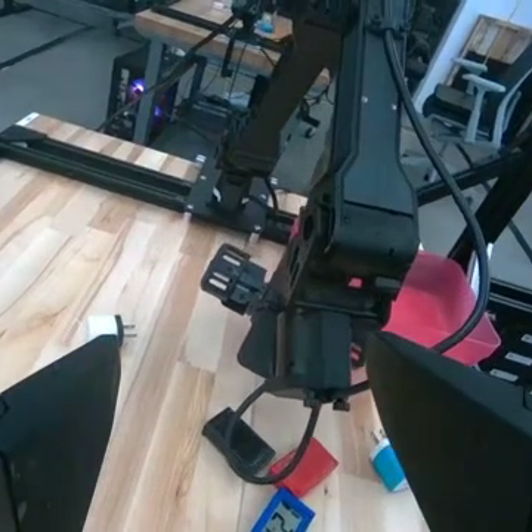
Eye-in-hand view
(1) Under 49 centimeters from my fingertips to the blue clock?
Solution: Yes.
(2) How far is the small red charger block beyond where the jaws currently end, along the gripper axis? Reply in plain English.
Solution: 25.6 centimeters or so.
(3) Measure the sideways offset of the small red charger block from the jaws. Reply in plain English.
Solution: Around 9.0 centimeters to the right.
